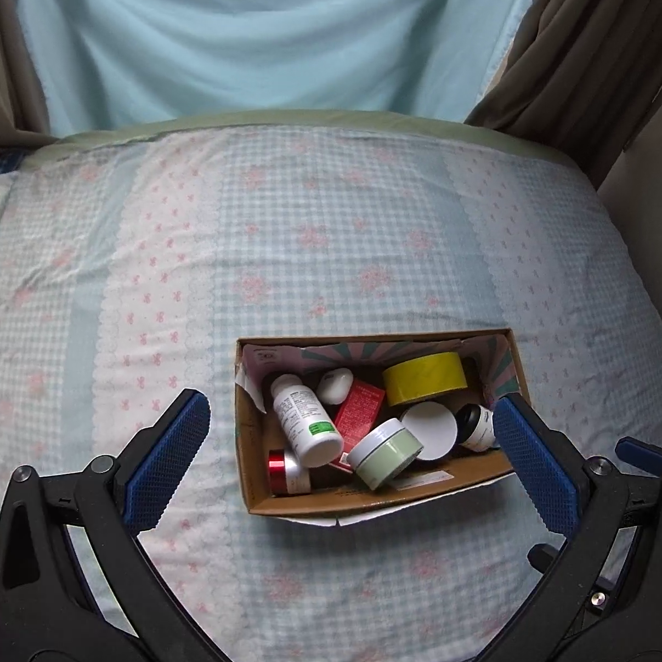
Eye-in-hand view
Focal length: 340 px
Q: How long do you think the yellow tape roll is in millimeters?
A: 88
Q: Please work out how wide the yellow tape roll is. Answer in millimeters.
A: 44
Q: How far off is the white bottle at (314, 438) from whoever took this picture in millimeters?
A: 293
Q: Which one's further back, the yellow tape roll or the blue cloth at (275, 42)?
A: blue cloth
Q: What's the length of the vector from the blue cloth at (275, 42) to the yellow tape roll at (427, 377) in millimeters?
A: 811
Q: Please compute the straight-line distance between the white bottle at (314, 438) and the cardboard box at (491, 361). Answer in millimeters.
A: 248
